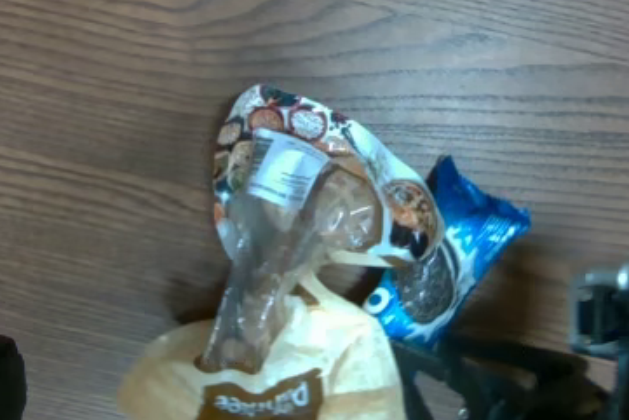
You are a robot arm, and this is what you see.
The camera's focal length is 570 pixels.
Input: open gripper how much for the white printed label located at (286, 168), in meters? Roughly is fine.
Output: 0.03 m
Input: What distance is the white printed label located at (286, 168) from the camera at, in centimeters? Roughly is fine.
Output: 29 cm
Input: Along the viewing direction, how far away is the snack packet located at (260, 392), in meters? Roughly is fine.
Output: 0.29 m
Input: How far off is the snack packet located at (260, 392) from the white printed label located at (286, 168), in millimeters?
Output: 115 mm
